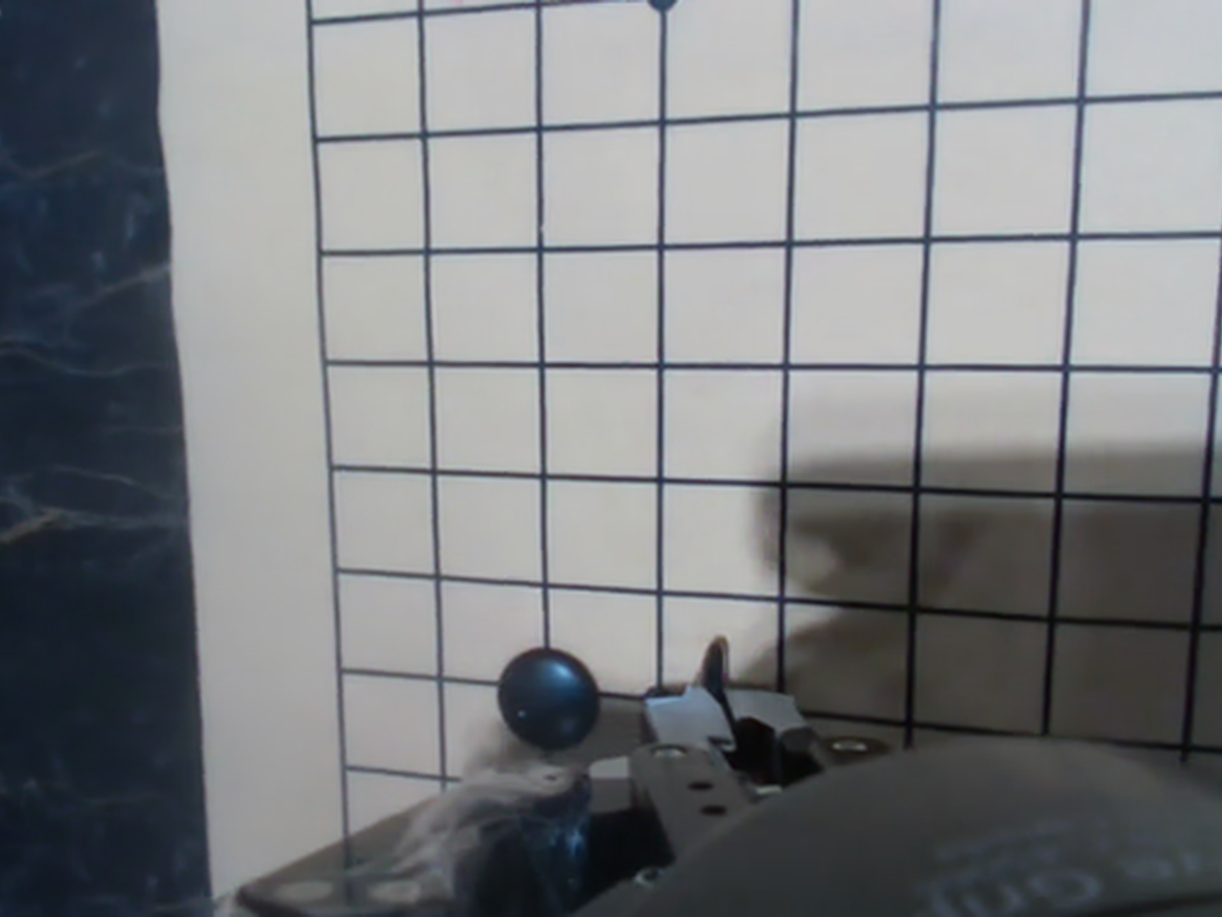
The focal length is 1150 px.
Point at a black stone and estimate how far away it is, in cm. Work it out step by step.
Location: (551, 689)
Edge pixels: (510, 661), (587, 738)
Span in pixels = √((587 - 510)² + (738 - 661)²) = 109 px
Physical span ≈ 2.2 cm
Depth = focal length · physical span / span in pixels = 1150 · 2.2 / 109 = 23.2 cm
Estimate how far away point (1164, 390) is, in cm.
20.0
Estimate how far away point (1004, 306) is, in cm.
20.5
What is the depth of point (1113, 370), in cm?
20.2
